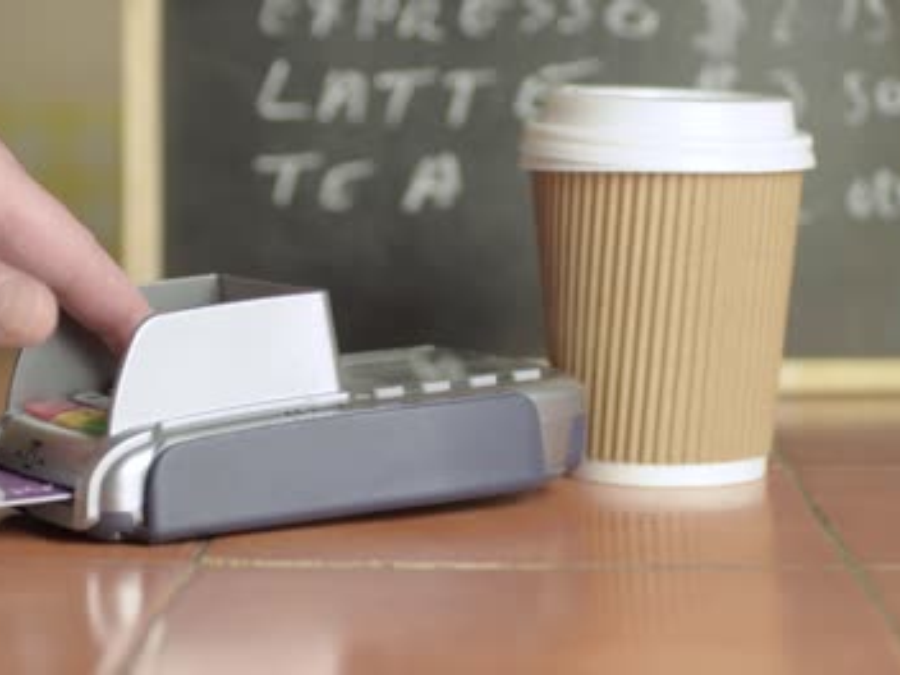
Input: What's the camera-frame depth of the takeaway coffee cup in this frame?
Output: 38.0 inches
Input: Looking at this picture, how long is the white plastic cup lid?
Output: 3.3 inches
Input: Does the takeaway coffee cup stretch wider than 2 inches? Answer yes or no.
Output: Yes
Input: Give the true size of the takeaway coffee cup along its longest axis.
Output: 4.6 inches
